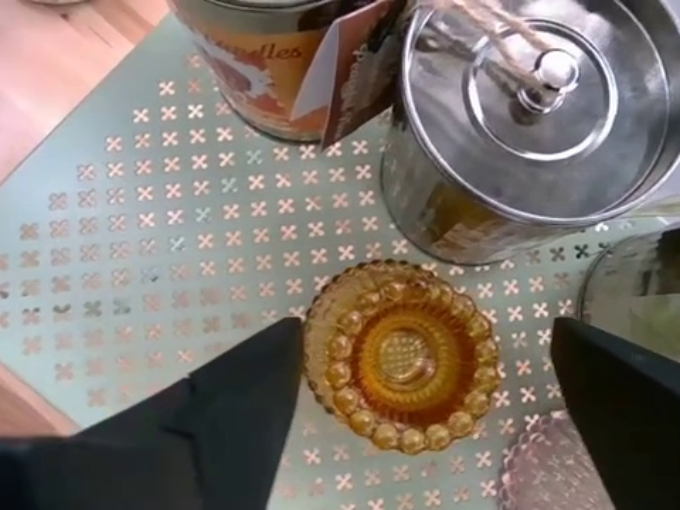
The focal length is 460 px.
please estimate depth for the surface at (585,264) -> It's 191 mm away.
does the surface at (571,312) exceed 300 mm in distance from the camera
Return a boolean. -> False
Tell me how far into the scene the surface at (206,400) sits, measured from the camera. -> 68 mm.
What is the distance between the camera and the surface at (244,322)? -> 196 mm or so.
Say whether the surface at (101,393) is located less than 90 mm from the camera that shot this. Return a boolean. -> False
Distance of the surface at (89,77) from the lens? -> It's about 362 mm away.
